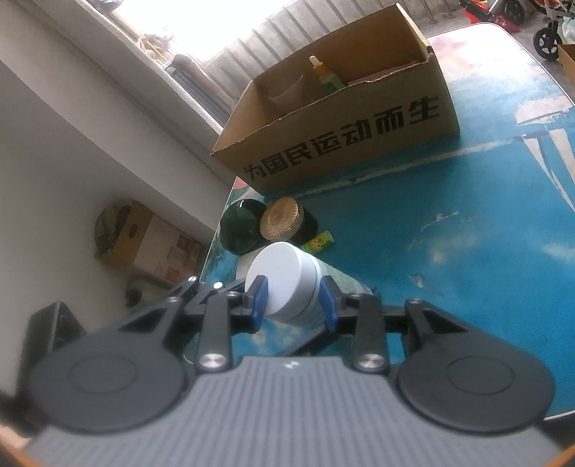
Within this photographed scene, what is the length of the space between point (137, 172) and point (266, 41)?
151.1 centimetres

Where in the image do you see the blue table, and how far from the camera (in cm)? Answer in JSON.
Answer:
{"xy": [467, 252], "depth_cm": 19.4}

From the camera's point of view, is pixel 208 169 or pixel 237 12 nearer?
pixel 208 169

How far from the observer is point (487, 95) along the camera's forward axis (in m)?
0.245

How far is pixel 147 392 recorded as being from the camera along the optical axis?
41mm

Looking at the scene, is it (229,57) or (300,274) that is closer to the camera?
(300,274)

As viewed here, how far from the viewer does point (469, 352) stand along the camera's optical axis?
5.2 cm

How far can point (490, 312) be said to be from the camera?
157 millimetres

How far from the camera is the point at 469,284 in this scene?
0.591ft

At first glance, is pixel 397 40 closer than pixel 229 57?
Yes

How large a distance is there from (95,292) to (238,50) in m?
2.110

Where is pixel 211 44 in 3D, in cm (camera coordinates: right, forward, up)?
(-69.8, 185.0, 149.9)

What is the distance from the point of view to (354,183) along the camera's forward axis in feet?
1.064

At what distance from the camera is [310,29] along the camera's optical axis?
5.371 feet

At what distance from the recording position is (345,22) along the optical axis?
1533mm

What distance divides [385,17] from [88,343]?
1.601ft

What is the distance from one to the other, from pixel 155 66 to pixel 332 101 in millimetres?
1025

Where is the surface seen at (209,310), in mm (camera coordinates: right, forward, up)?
(-27, 80, -30)
